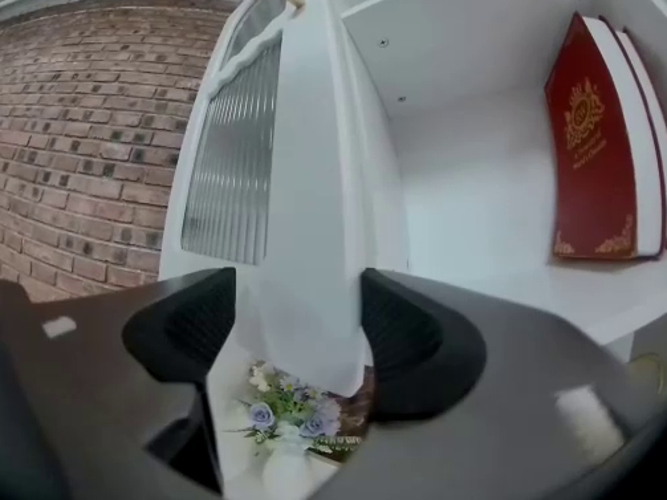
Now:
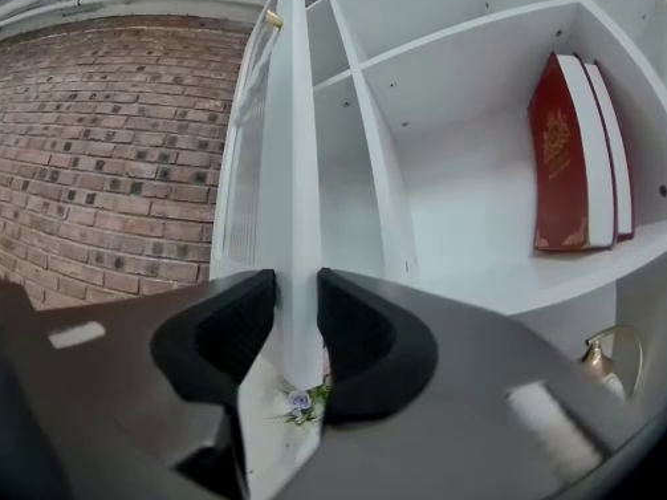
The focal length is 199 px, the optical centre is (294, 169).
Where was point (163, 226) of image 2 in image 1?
[133, 210]
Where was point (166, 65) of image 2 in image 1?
[151, 44]
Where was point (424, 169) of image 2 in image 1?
[423, 154]
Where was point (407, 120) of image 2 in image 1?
[404, 93]
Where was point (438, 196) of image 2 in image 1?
[438, 187]
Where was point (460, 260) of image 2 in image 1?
[462, 266]
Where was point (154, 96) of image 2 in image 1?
[135, 74]
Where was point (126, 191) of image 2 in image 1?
[98, 173]
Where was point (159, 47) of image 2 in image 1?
[146, 25]
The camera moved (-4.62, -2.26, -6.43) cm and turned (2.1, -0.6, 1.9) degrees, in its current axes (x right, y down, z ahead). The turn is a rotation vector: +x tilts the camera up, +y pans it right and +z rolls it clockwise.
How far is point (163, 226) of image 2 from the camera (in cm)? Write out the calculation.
Match in image 1: (133, 210)
Lens distortion: too large to triangulate
Depth ~ 52.8 cm
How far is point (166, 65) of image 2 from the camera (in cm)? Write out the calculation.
Match in image 1: (151, 44)
Lens distortion: too large to triangulate
Depth ~ 75.0 cm
